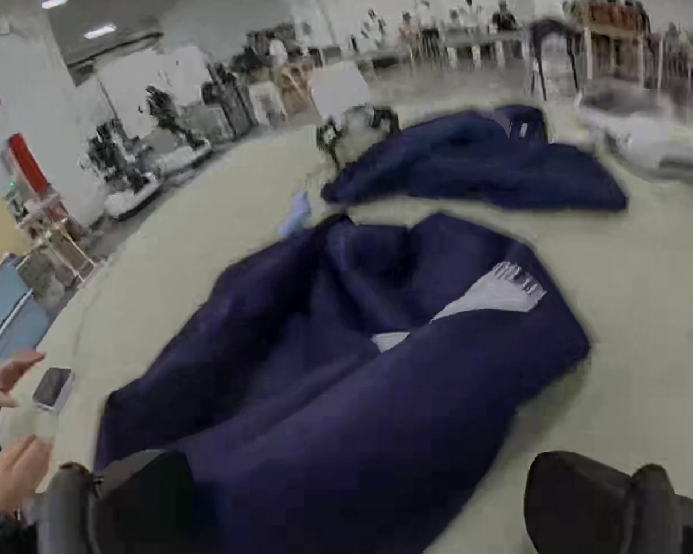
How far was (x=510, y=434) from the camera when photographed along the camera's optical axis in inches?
6.45

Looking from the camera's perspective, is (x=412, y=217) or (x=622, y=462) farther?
(x=412, y=217)

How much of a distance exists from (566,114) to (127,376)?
0.831 meters

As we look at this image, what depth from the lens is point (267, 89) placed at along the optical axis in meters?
3.698

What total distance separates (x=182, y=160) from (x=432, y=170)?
12.576 feet

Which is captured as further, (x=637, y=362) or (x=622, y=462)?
(x=637, y=362)

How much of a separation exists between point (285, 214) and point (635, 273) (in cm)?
43.4

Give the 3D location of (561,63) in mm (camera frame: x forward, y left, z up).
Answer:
(1950, -1759, 1861)

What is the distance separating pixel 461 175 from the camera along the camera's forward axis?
0.347 metres

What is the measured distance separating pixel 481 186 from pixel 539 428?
26.6cm

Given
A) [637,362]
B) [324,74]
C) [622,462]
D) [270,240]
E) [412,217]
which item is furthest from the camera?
[324,74]

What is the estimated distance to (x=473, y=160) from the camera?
13.45 inches

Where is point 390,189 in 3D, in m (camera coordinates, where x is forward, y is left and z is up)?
(0.405, -0.055, 0.114)

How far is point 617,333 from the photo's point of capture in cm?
18.2

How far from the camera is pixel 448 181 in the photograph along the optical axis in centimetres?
35.7

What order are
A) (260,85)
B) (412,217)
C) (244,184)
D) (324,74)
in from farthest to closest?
(260,85), (244,184), (324,74), (412,217)

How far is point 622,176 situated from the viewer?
0.309 m

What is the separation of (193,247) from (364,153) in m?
0.315

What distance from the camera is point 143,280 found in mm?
489

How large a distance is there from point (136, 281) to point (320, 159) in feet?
1.337

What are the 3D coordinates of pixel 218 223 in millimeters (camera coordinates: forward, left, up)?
(542, 226, 98)

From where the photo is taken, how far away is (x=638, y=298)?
0.193 m

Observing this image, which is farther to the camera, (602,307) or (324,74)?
(324,74)
